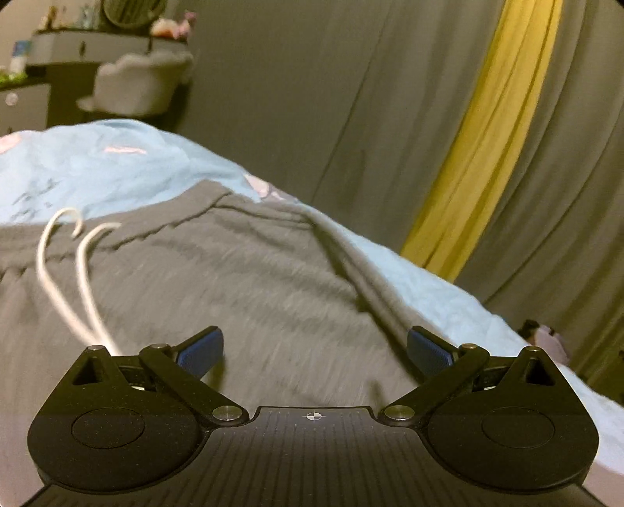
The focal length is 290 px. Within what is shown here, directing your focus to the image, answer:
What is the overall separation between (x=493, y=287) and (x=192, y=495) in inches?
48.40

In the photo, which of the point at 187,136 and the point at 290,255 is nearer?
the point at 290,255

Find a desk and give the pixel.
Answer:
[78,51]

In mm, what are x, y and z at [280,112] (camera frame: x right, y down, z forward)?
(-155, -627, 1121)

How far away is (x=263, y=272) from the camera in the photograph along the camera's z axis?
266 mm

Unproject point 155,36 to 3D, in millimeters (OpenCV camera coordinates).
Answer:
(-892, -1240, 1068)

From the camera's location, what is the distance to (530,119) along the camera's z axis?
0.71 metres

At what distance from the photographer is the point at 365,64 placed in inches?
35.89

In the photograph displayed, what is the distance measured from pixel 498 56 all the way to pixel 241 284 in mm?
1117

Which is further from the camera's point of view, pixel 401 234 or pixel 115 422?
pixel 401 234

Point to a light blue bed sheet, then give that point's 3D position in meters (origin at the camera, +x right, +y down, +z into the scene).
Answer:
(117, 172), at (-0.273, -0.120, 0.319)

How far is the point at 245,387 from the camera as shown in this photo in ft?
0.55

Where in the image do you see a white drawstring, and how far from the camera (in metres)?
[84, 281], 0.153 metres

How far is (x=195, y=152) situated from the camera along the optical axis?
0.49 m

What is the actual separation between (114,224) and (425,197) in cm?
99.5

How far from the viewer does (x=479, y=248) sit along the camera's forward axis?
100.3 cm

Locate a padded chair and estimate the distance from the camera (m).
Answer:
(137, 82), 0.903 m

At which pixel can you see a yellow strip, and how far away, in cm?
(480, 156), 84.3 cm

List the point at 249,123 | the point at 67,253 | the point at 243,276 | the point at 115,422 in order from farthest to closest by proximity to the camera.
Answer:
the point at 249,123, the point at 243,276, the point at 67,253, the point at 115,422

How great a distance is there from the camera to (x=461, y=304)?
441mm

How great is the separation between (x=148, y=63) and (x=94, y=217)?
43.84 inches

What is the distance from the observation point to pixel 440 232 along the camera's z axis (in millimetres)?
989
